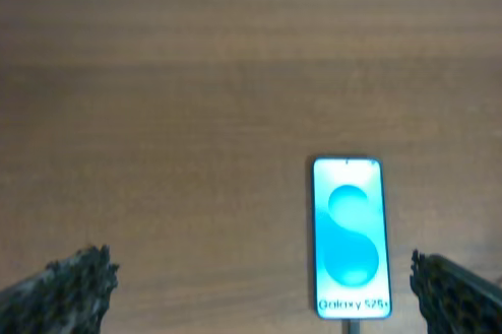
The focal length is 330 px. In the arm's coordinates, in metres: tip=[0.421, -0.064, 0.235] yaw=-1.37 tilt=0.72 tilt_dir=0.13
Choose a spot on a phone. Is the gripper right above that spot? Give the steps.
Phone: at (352, 239)
Where the gripper would land: (252, 248)
Error right in the image ≈ 0.101 m
Error up in the image ≈ 0.011 m
Image right, in the arm's axes = (cos(yaw), sin(yaw)) = (cos(-1.37), sin(-1.37)) = (0.199, -0.980)
Image up, in the arm's axes = (-sin(yaw), cos(yaw)) = (0.980, 0.199)
Move = error right · image right + error up · image up = 0.101 · (0.199, -0.980) + 0.011 · (0.980, 0.199) = (0.031, -0.097) m
Target = tip + move = (0.421, -0.064) + (0.031, -0.097) = (0.452, -0.161) m
Length of the move = √(0.031² + (-0.097)²) = 0.102 m
Lined up (within 0.02 m)? 0.102 ≥ 0.02, so no
